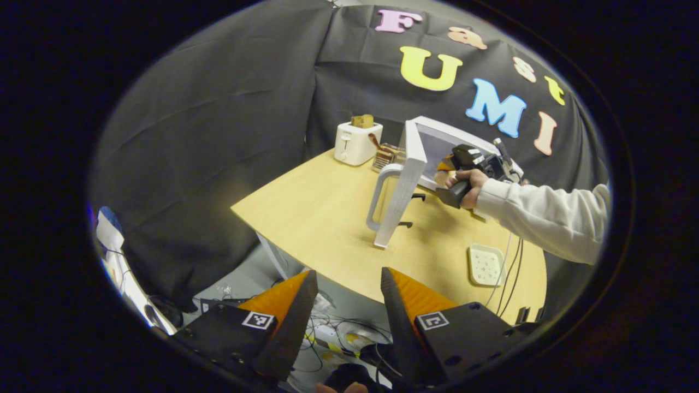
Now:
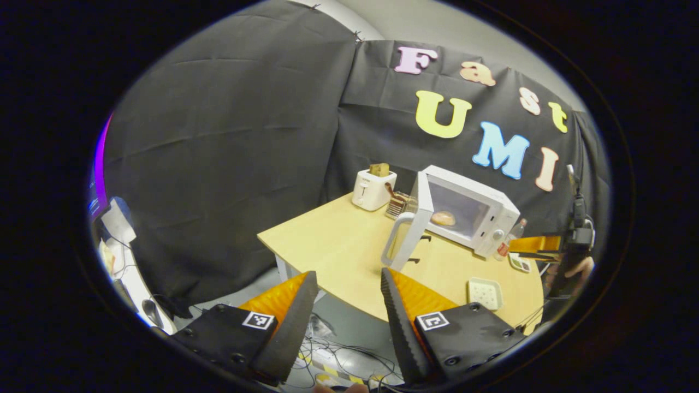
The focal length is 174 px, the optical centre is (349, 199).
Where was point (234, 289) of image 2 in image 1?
[229, 268]
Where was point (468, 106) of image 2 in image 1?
[459, 62]
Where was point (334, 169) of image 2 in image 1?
[315, 126]
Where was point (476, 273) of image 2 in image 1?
[476, 237]
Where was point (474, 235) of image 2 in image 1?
hidden
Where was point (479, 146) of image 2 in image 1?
[473, 100]
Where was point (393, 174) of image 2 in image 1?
[378, 126]
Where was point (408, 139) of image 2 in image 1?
[394, 92]
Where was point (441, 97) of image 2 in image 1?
[428, 53]
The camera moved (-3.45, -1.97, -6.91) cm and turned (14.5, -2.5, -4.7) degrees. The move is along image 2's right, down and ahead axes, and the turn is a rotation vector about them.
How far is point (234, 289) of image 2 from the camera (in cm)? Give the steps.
Match in image 1: (229, 268)
Lens distortion: too large to triangulate
Depth ≈ 77.3 cm
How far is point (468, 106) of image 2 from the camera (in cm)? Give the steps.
Match in image 1: (459, 62)
Lens distortion: too large to triangulate
Depth ≈ 74.3 cm
